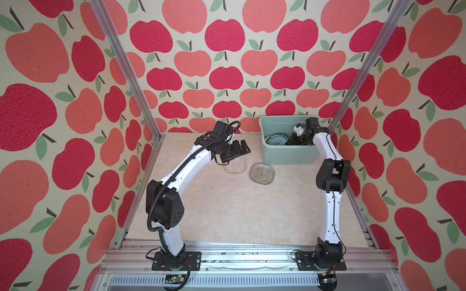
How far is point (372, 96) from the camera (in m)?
0.87
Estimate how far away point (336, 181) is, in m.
0.67
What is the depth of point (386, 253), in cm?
78.7
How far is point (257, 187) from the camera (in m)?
0.98
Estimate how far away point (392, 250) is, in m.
0.76
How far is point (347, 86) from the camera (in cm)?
99.2
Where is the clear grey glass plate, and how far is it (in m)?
(261, 173), 1.047 m
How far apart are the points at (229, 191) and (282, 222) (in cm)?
30.3
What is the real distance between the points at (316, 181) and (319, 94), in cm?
57.0
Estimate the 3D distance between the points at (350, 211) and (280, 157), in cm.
44.3
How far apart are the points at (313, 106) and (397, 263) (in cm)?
85.3
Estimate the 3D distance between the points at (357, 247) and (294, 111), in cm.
78.6
